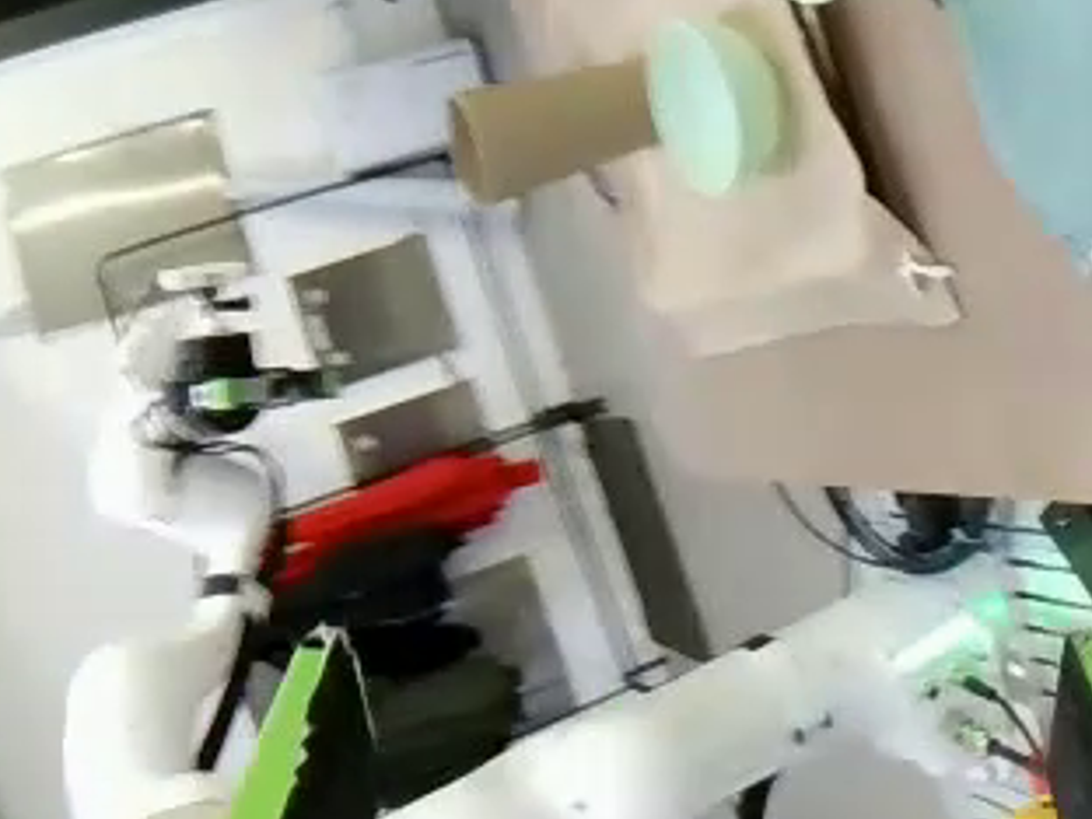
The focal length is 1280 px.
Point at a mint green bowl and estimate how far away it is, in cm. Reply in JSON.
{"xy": [715, 89], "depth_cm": 77.1}
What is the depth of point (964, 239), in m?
0.678
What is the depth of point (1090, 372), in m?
0.614
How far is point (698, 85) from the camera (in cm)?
79.7
